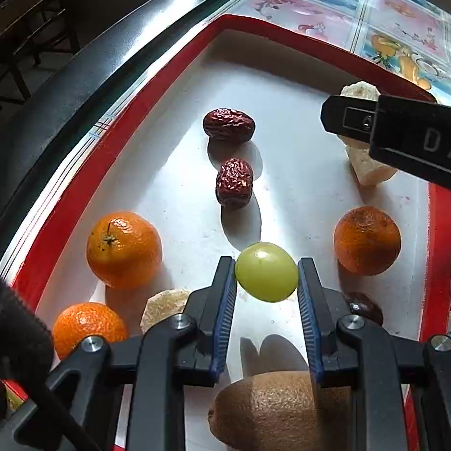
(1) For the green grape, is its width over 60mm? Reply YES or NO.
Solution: NO
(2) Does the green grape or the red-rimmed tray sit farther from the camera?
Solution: The red-rimmed tray
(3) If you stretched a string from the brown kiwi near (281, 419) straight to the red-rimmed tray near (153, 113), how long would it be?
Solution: Approximately 181mm
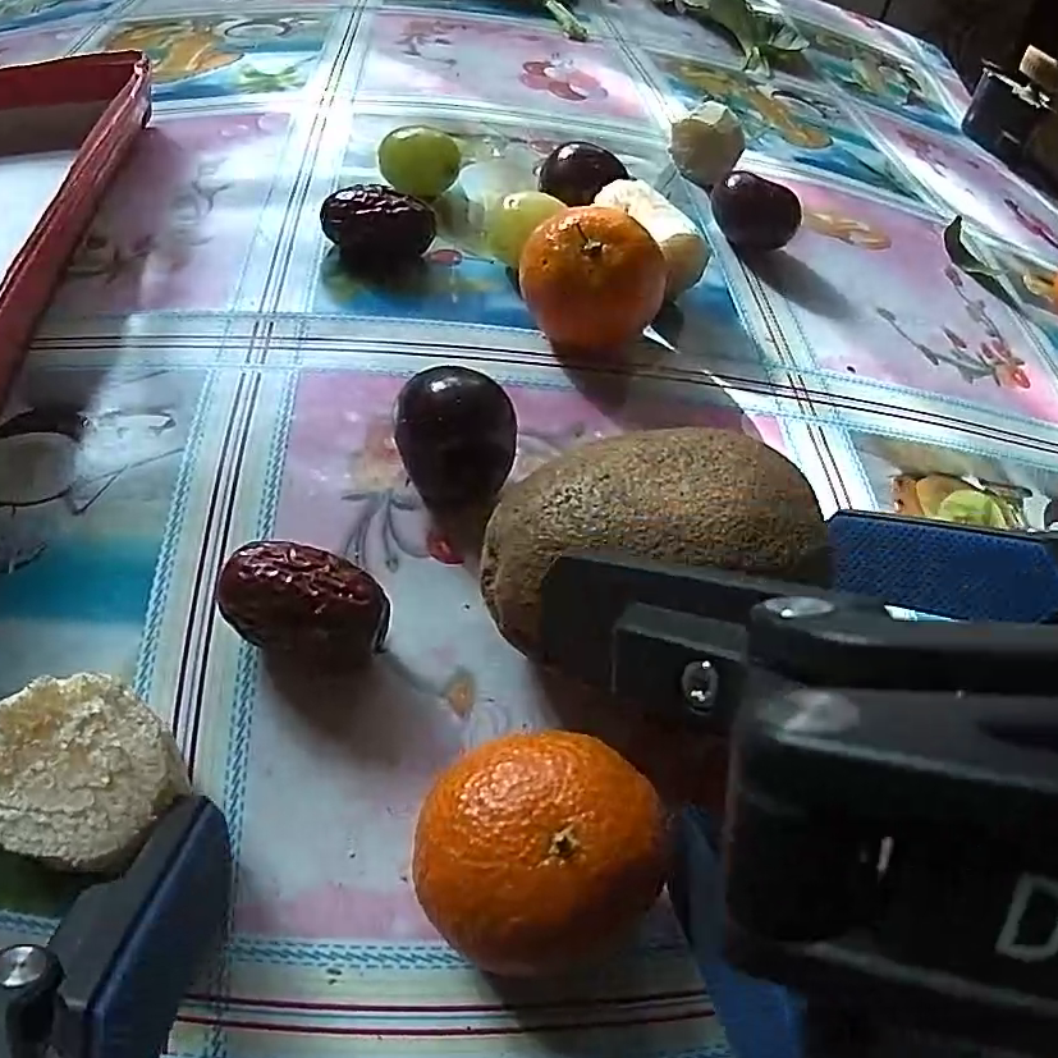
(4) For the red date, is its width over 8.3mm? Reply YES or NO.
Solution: YES
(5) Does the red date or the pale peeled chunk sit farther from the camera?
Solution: The red date
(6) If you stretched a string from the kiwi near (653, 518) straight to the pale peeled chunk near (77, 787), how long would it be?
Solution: Approximately 96mm
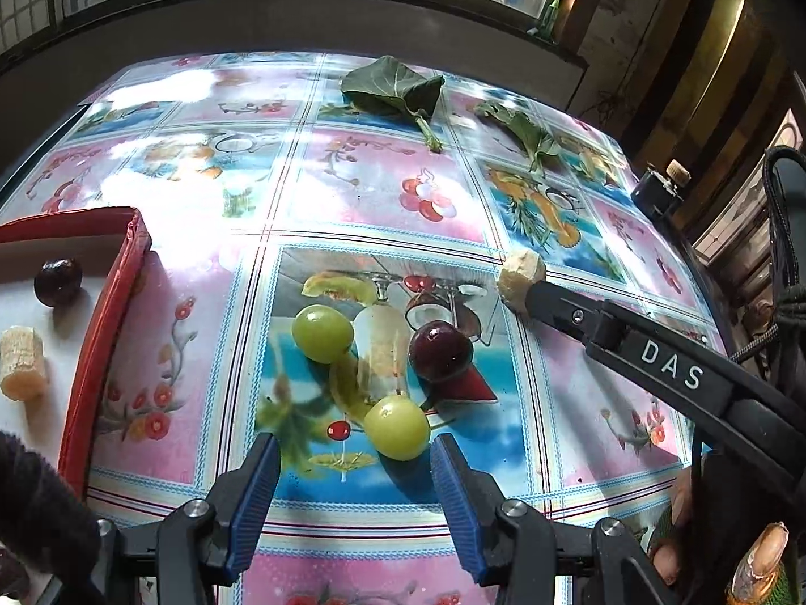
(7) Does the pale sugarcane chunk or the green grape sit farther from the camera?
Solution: The pale sugarcane chunk
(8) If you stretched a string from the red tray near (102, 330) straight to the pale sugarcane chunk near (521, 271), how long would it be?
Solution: Approximately 200mm
